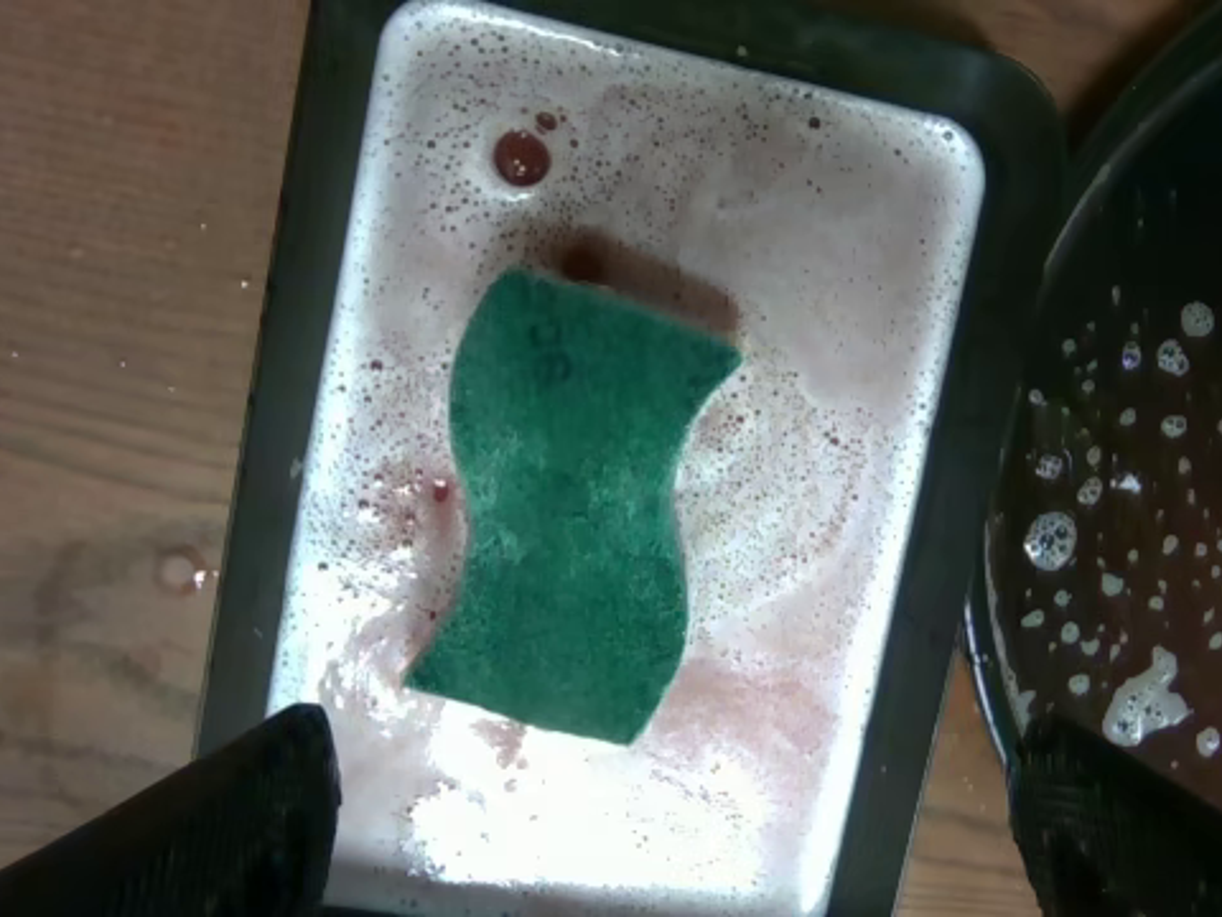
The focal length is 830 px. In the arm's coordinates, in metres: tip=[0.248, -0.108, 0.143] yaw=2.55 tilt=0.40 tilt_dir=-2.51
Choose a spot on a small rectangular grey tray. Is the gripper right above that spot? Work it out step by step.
Small rectangular grey tray: pixel (263, 459)
Going straight down, the gripper lands at: (602, 549)
Error right in the picture ≈ -0.092 m
Error up in the picture ≈ 0.022 m
Picture right, in the arm's axes = (cos(yaw), sin(yaw)) = (cos(2.55), sin(2.55)) = (-0.830, 0.558)
Picture up, in the arm's axes = (-sin(yaw), cos(yaw)) = (-0.558, -0.830)
Move = error right × picture right + error up × picture up = -0.092 × (-0.830, 0.558) + 0.022 × (-0.558, -0.830) = (0.064, -0.070) m
Target = tip + move = (0.248, -0.108) + (0.064, -0.070) = (0.312, -0.178) m
Length of the move = √(0.064² + (-0.070)²) = 0.095 m
Lined up (within 0.02 m)? 0.095 ≥ 0.02, so no
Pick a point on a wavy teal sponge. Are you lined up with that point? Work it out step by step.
Wavy teal sponge: pixel (579, 513)
Going straight down, the gripper lands at: (602, 549)
Error right in the picture ≈ -0.005 m
Error up in the picture ≈ 0.010 m
Picture right, in the arm's axes = (cos(yaw), sin(yaw)) = (cos(2.55), sin(2.55)) = (-0.830, 0.558)
Picture up, in the arm's axes = (-sin(yaw), cos(yaw)) = (-0.558, -0.830)
Move = error right × picture right + error up × picture up = -0.005 × (-0.830, 0.558) + 0.010 × (-0.558, -0.830) = (-0.001, -0.011) m
Target = tip + move = (0.248, -0.108) + (-0.001, -0.011) = (0.247, -0.119) m
Length of the move = √((-0.001)² + (-0.011)²) = 0.011 m
Lined up (within 0.02 m)? 0.011 < 0.02, so yes
